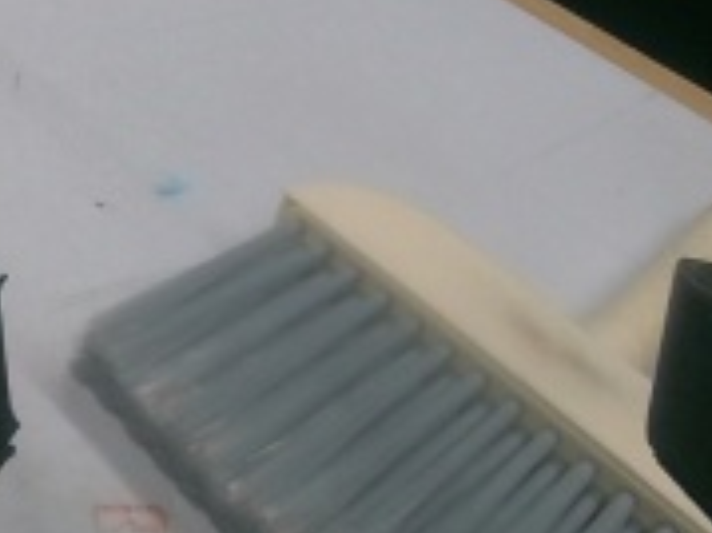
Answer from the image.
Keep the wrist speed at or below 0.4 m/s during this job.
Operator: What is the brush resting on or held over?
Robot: The brush is over a whitish surface with a few small marks on it.
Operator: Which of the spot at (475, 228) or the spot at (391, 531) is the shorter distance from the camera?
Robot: The spot at (391, 531).
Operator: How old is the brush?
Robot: The photo can't show how old the brush is.
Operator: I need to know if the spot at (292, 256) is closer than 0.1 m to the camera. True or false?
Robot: False.
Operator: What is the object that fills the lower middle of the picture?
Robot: A brush with grey bristles
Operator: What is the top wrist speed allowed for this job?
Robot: The top wrist speed allowed is 0.4 m/s.
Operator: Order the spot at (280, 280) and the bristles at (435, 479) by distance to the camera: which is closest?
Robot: The bristles at (435, 479).
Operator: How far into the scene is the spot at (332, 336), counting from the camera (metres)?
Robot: About 0.191 m.
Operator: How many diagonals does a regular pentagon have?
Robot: Five diagonals
